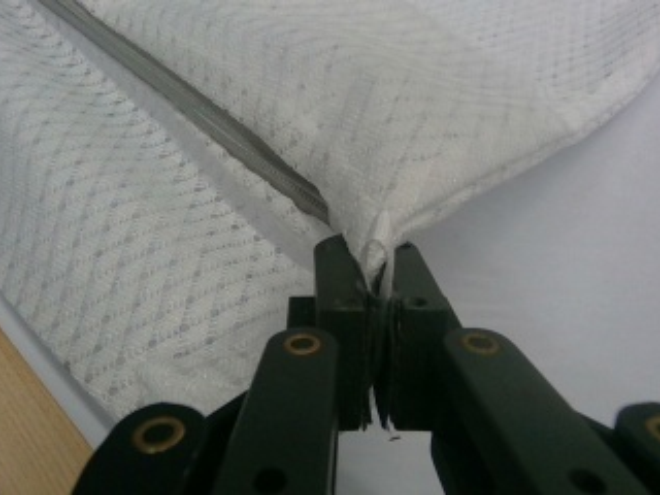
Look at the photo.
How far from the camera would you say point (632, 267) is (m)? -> 0.150 m
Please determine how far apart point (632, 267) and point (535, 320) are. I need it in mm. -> 41 mm
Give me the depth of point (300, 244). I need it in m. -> 0.131 m
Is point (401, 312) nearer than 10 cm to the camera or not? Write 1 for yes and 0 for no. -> 1
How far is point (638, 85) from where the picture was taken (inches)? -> 7.0 in
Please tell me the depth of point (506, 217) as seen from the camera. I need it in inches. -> 6.1 in
